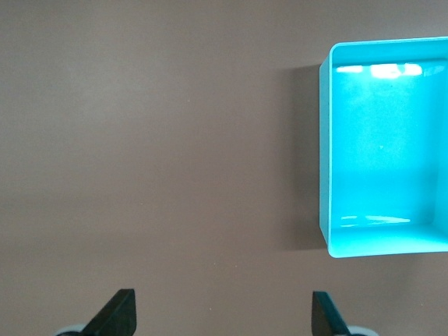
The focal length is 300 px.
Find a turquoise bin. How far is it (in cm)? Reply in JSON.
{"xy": [406, 104], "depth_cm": 52.4}
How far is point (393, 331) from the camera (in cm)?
62.5
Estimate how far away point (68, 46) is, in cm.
50.5
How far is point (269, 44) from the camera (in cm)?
50.5
